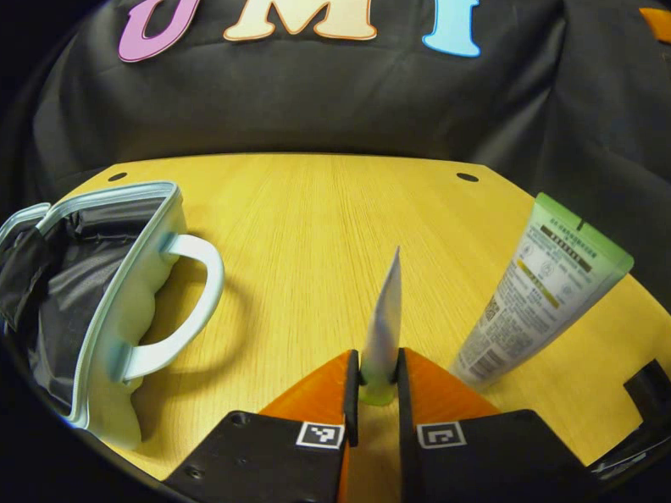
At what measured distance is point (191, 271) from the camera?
24.8 cm

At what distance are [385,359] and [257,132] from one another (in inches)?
25.22

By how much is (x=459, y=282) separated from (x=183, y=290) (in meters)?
0.275

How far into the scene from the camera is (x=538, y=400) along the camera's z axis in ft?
0.447

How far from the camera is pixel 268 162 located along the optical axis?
564 mm

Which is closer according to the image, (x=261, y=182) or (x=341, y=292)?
(x=341, y=292)

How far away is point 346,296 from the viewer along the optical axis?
0.793 feet

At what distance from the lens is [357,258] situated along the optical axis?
290mm

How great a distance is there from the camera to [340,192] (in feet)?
1.435

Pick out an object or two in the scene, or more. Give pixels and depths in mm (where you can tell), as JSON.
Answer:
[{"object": "wooden table", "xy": [313, 215], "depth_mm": 367}, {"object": "pale tube", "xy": [385, 317], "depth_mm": 108}, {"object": "small pale-blue suitcase", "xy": [93, 300]}]

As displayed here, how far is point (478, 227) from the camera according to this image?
0.358 m

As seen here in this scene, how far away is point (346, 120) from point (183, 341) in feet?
1.994

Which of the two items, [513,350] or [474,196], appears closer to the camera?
[513,350]

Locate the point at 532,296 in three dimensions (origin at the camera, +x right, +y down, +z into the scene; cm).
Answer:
(8.0, 2.3, 8.9)

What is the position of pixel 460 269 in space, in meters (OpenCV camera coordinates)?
(0.137, 0.024, 0.276)

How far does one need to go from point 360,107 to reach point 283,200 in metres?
0.351

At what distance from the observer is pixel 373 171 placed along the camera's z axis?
53.8 centimetres

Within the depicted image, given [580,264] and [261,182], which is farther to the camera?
[261,182]
